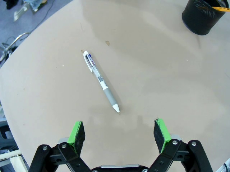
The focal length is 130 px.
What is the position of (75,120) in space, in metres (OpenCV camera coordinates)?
(-0.082, 0.068, 0.256)

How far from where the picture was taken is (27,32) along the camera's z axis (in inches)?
46.42

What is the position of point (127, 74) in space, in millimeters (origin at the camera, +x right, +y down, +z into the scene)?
(25, -26, 251)

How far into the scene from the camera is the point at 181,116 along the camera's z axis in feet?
0.747

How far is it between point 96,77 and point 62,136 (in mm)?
152

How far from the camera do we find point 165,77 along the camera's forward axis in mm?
240

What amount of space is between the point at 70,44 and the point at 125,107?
0.620 feet

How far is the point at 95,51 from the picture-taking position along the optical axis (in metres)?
0.267

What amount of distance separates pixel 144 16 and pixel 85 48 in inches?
6.13

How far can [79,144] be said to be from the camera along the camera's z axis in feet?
0.386

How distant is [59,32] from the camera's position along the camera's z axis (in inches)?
11.29

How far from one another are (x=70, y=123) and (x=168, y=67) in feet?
0.758

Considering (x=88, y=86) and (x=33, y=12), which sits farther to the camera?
(x=33, y=12)

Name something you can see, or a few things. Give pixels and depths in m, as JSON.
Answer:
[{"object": "grey grip", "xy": [109, 96], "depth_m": 0.244}]

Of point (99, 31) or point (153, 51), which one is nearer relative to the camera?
point (153, 51)

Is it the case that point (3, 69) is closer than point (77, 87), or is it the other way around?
point (77, 87)

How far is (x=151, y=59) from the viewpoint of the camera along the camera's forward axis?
24.8 cm

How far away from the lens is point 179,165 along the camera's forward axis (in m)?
0.215
